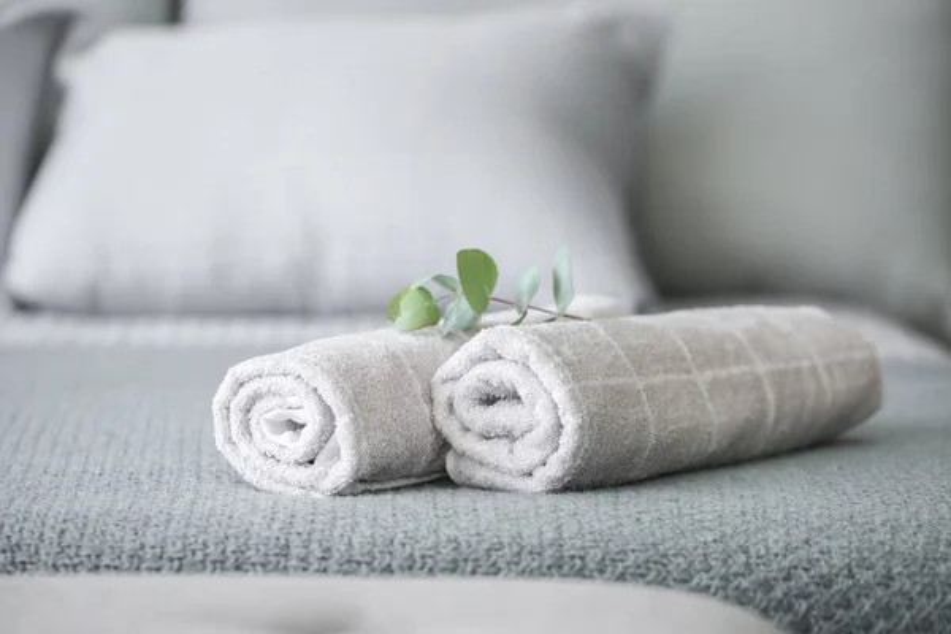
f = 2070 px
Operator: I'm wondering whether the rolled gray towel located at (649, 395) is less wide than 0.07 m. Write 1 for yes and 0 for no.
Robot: 0
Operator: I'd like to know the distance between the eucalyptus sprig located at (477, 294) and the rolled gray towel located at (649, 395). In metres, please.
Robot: Looks like 0.16 m.
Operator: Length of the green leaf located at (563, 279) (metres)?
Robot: 0.05 m end to end.
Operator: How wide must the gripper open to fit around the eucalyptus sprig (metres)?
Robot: I'd say 0.06 m.
